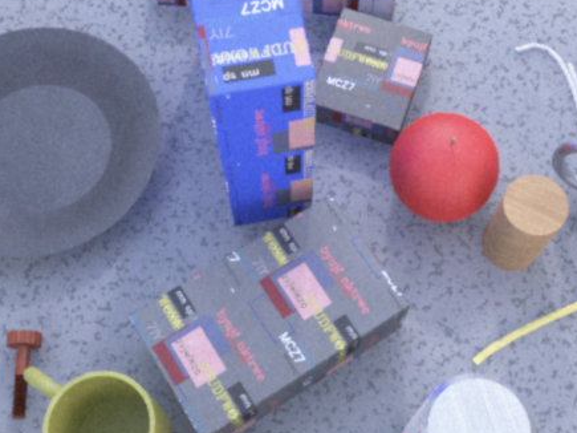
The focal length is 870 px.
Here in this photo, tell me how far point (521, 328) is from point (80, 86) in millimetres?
390

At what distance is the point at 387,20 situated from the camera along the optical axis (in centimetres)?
72.1

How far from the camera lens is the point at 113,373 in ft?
1.779

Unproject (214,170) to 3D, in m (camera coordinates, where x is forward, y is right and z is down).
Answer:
(0.678, -0.058, -0.036)

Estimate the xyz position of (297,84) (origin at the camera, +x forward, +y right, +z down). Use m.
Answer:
(0.479, 0.005, -0.073)

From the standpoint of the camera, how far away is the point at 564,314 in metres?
0.627

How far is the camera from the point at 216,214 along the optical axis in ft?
2.182

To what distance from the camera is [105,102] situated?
69.4 cm

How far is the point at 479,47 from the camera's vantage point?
715mm

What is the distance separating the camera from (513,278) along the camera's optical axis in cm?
64.3

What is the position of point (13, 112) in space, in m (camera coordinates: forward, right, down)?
(0.695, -0.217, -0.082)

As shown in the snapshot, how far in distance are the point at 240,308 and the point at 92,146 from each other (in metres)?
0.200

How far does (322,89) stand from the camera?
0.670m

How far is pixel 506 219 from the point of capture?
0.581 m
